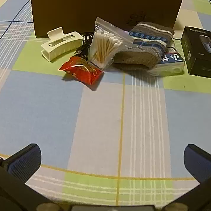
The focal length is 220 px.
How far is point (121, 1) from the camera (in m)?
0.442
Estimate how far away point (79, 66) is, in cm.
37.3
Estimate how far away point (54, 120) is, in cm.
33.0
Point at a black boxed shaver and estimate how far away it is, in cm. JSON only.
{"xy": [204, 54], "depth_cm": 41.6}
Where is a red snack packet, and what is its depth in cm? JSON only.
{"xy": [82, 73], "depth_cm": 37.7}
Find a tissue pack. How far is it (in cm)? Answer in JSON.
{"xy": [171, 63], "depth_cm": 41.1}
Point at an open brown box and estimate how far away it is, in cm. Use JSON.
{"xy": [106, 9], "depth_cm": 45.1}
